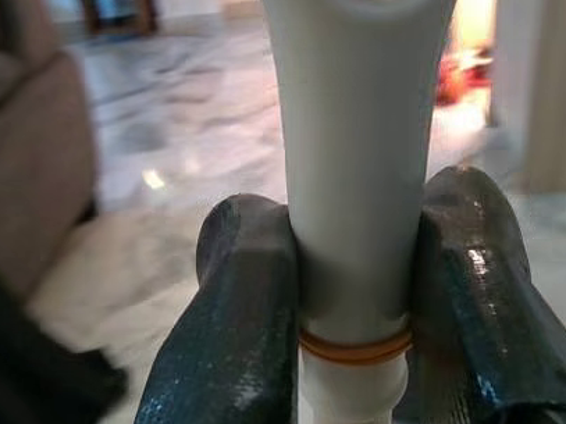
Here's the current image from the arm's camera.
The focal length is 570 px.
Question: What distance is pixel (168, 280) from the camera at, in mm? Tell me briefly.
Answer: 1344 mm.

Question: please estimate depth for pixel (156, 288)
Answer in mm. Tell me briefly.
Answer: It's 1323 mm away.

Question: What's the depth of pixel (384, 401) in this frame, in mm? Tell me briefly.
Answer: Estimated at 109 mm.

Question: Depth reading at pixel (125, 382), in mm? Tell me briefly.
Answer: Depth: 1111 mm.

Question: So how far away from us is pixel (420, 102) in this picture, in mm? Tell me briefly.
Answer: 72 mm, roughly.

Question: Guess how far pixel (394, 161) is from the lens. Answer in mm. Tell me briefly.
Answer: Pixel (394, 161) sits about 75 mm away.

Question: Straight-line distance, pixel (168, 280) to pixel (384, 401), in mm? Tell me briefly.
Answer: 1273 mm or so.

